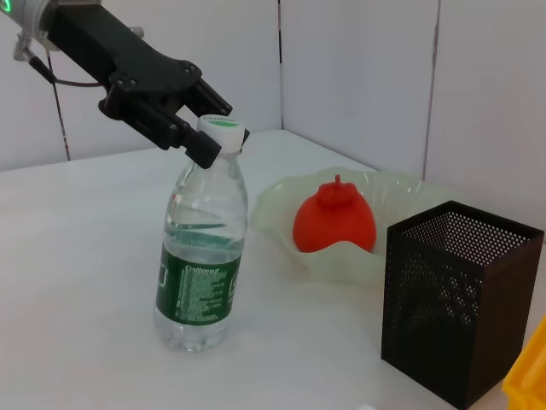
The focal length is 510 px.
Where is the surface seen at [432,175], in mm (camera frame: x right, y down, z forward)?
(204, -41, 687)

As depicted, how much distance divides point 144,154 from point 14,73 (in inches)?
9.04

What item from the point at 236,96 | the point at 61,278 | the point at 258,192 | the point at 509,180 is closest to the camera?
the point at 61,278

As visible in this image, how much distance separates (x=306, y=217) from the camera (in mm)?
525

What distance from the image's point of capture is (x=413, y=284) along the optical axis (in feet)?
1.123

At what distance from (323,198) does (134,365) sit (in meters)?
0.239

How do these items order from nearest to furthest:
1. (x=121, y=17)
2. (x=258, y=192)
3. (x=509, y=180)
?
1. (x=509, y=180)
2. (x=258, y=192)
3. (x=121, y=17)

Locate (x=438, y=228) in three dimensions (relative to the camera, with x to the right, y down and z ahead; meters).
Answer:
(0.117, 0.016, 0.382)

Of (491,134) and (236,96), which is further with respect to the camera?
(236,96)

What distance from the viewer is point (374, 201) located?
609 mm

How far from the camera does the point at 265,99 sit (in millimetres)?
1005

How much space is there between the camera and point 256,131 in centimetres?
101.6

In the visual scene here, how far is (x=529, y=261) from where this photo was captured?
0.329 meters

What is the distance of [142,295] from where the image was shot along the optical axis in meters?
0.480

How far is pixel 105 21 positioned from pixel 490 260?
31.6 centimetres

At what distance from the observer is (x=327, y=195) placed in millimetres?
522

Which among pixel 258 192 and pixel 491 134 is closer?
pixel 491 134

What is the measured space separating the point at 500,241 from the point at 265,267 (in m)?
0.236

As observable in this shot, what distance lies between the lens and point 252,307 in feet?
1.502

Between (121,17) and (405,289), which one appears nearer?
(405,289)

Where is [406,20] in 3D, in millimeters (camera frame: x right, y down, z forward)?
(164, -237, 668)

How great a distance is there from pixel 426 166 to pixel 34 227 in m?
0.501

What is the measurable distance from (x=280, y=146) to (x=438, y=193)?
39.9cm
